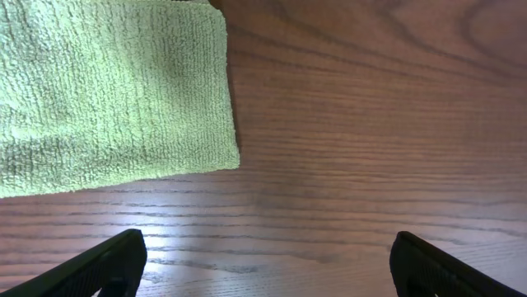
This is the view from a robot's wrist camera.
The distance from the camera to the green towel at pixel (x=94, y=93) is 17 cm.
